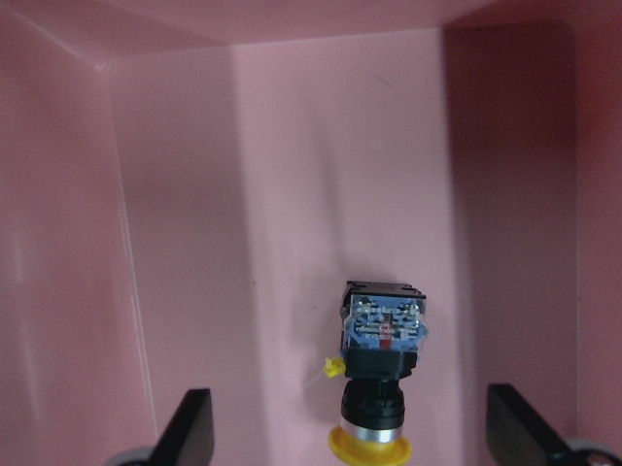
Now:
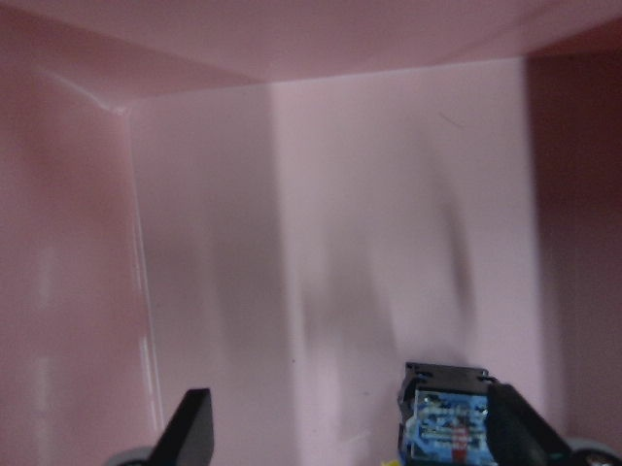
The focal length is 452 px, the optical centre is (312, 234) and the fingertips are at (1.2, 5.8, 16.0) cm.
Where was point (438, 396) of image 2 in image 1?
[369, 298]
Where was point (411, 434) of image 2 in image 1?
[347, 330]
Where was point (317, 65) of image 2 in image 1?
[271, 31]
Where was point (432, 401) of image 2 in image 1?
[365, 303]
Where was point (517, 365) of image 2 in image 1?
[435, 283]
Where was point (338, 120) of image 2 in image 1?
[289, 79]
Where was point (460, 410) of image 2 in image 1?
[385, 308]
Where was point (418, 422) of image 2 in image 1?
[353, 319]
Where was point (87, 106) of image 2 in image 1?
[71, 61]
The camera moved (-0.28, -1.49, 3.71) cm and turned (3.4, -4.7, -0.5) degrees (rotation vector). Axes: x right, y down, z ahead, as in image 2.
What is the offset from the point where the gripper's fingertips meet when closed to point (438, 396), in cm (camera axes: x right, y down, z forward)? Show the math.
In image 1: (369, 298)
Lens distortion: small
Without the rotation = (369, 298) rotated by (-3.4, 4.7, 0.5) degrees = (407, 327)
Disparity in y = 327 - 396 = -69 px
Pixels from centre = 327 - 234 = 93 px
Depth = (focal length * move down - pixels from centre * move ahead) / disparity = (452 * (-1.49) - 93 * 3.71) / (-69) = (-673.48 - 345.03) / (-69) = -1018.51 / (-69) = 14.8 cm
Right of the camera = (x - centre x) * depth / focal length = (438 - 312) * 14.8 / 452 = 4.1 cm
Down from the camera = (y - centre y) * depth / focal length = (396 - 234) * 14.8 / 452 = 5.3 cm
From the fingertips = (right, down, depth) - fingertips = (4.1, 5.3, 14.8) - (1.2, 5.8, 16.0) = (2.9, -0.5, -1.2) cm
Between the fingers? maybe
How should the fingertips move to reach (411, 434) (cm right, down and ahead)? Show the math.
In image 1: (347, 330)
Lens distortion: small
Without the rotation = (347, 330) rotated by (-3.4, 4.7, 0.5) degrees = (384, 360)
Disparity in y = 360 - 434 = -74 px
Pixels from centre = 360 - 234 = 126 px
Depth = (focal length * move down - pixels from centre * move ahead) / disparity = (452 * (-1.49) - 126 * 3.71) / (-74) = (-673.48 - 467.46) / (-74) = -1140.94 / (-74) = 15.4 cm
Right of the camera = (x - centre x) * depth / focal length = (411 - 312) * 15.4 / 452 = 3.4 cm
Down from the camera = (y - centre y) * depth / focal length = (434 - 234) * 15.4 / 452 = 6.8 cm
From the fingertips = (right, down, depth) - fingertips = (3.4, 6.8, 15.4) - (1.2, 5.8, 16.0) = (2.2, 1.0, -0.6) cm
Between the fingers? maybe
